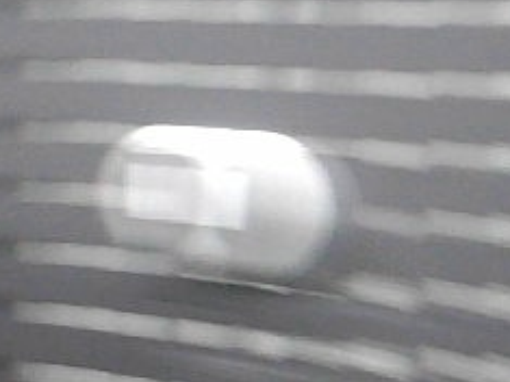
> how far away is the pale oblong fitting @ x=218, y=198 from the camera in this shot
approx. 0.231 m
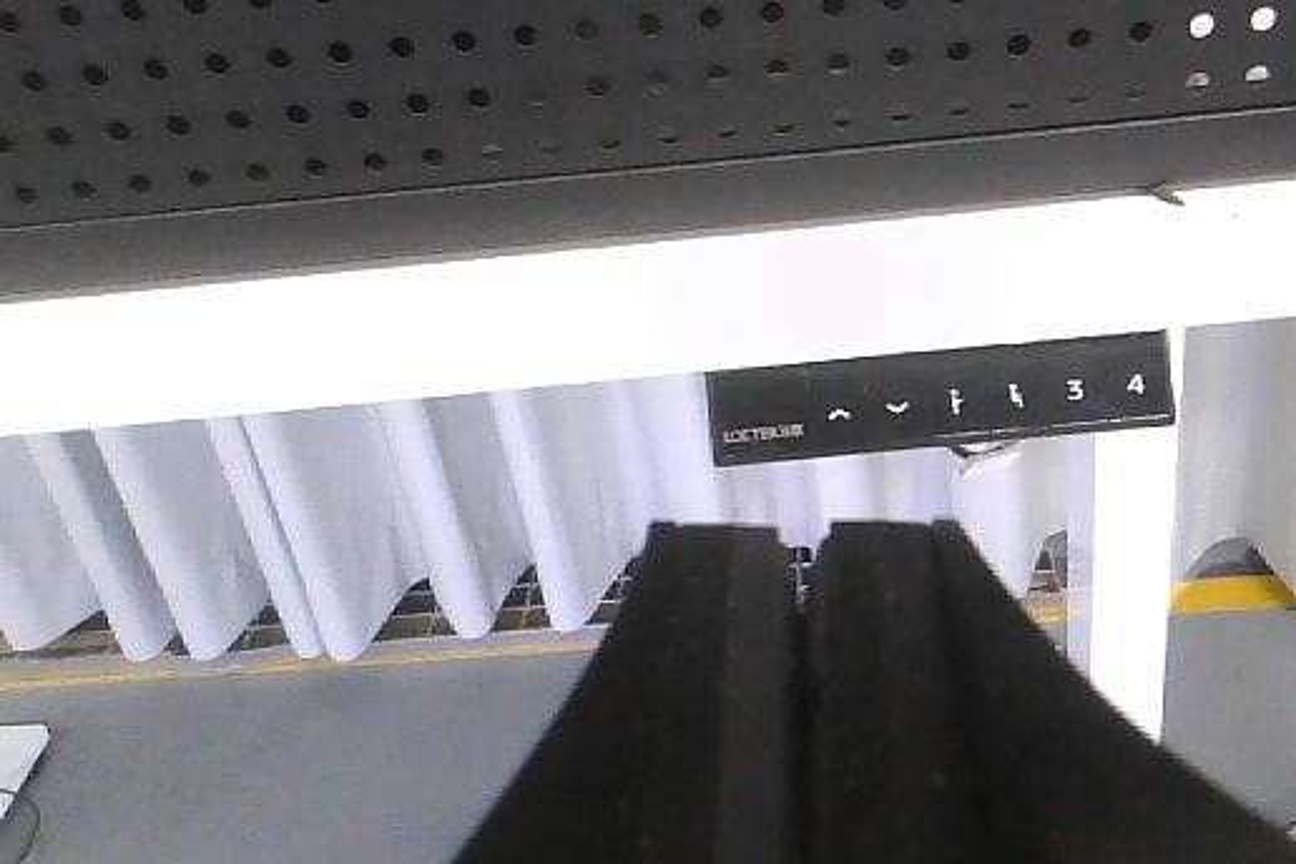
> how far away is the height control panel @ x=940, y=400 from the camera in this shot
approx. 0.346 m
